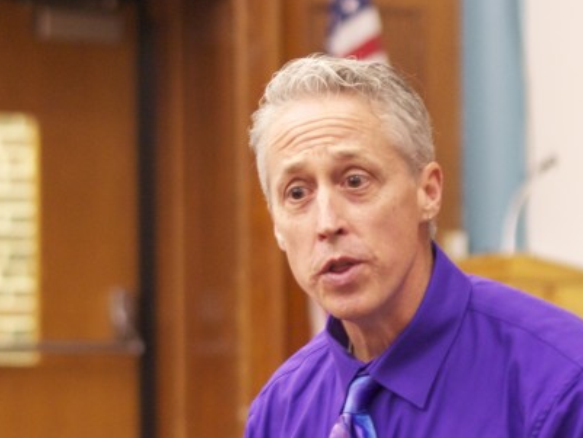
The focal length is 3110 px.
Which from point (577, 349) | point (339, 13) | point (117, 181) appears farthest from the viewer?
point (117, 181)

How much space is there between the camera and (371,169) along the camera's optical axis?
147 inches

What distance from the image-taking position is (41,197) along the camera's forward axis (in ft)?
37.0

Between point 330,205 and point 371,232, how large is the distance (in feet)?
0.19

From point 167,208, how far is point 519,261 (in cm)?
388

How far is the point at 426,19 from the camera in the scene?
10383mm

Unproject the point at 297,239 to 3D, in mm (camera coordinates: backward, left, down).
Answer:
(-3797, -7, 25)

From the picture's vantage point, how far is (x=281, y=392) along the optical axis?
411 cm

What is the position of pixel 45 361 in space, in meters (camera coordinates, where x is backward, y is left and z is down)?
(-11.25, 0.89, 0.52)

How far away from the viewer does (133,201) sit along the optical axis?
37.8 feet

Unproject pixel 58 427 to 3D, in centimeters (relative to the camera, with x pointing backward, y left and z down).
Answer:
(-1122, 84, 75)

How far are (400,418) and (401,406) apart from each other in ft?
0.06

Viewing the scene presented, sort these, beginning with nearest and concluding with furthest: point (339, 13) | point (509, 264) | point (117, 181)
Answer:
point (509, 264) < point (339, 13) < point (117, 181)

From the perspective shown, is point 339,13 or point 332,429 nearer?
point 332,429

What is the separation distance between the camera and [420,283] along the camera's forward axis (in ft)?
12.6

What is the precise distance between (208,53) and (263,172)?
6891 mm

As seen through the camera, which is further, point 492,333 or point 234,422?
point 234,422

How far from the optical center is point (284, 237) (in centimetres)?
388

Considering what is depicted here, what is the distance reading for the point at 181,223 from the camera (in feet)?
37.1

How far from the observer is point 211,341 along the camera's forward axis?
10.9 metres

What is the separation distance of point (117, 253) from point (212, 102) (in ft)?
3.14

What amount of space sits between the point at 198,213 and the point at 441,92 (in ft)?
3.97
